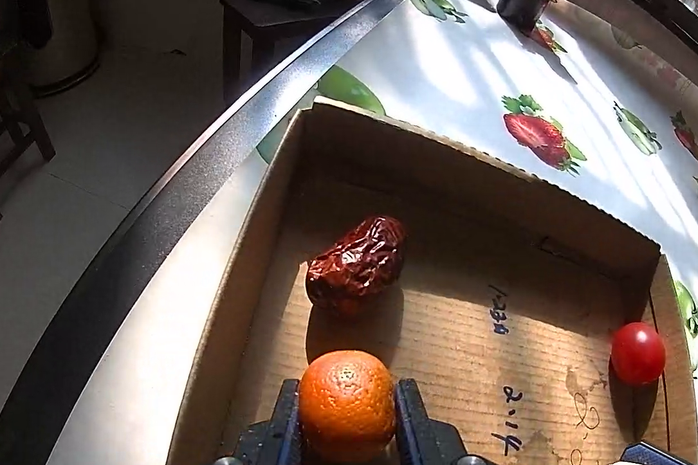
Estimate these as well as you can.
The physical width of the wrinkled red date comes out to 0.023 meters.
Taking its longest dimension, the wrinkled red date measures about 0.042 meters.
Comparing how far the cardboard box and the wrinkled red date are from the camera, the farther is the cardboard box.
